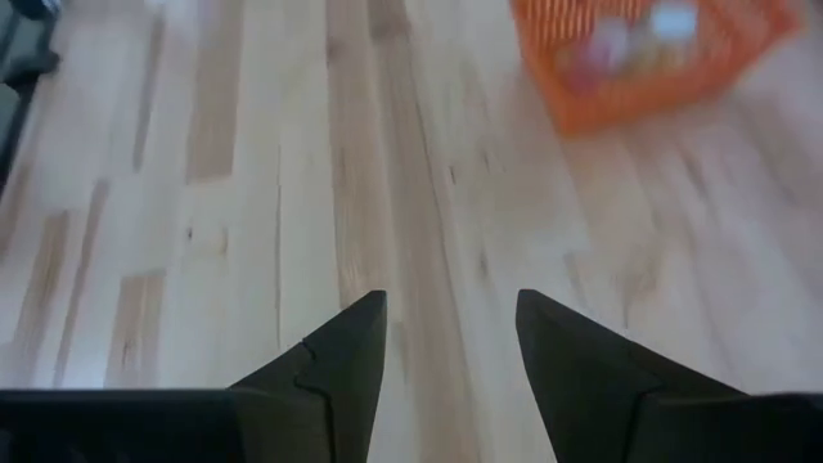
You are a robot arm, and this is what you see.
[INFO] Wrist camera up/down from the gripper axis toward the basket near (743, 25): up
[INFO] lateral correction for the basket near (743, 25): 8.4 inches to the right
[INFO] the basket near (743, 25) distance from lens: 11.0 inches
